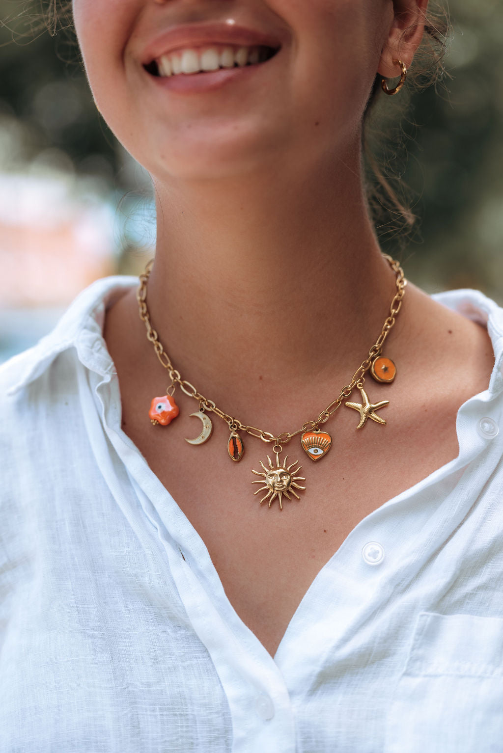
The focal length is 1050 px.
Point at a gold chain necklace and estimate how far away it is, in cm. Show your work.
Pixel: (310, 430)
Edges: (150, 416), (394, 378)
Span in the image = sqrt((394 - 150)^2 + (416 - 378)^2) = 247 px
Physical span ≈ 12.3 cm
Depth = focal length * physical span / span in the image = 1050 * 12.3 / 247 = 52.3 cm
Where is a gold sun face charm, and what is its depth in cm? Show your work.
Pixel: (278, 480)
Edges: (261, 504), (296, 460)
Span in the image = sqrt((296 - 261)^2 + (504 - 460)^2) = 56 px
Physical span ≈ 2.7 cm
Depth = focal length * physical span / span in the image = 1050 * 2.7 / 56 = 50.6 cm
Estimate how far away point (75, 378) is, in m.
0.525
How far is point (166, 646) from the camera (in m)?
0.459
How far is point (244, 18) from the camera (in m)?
0.446
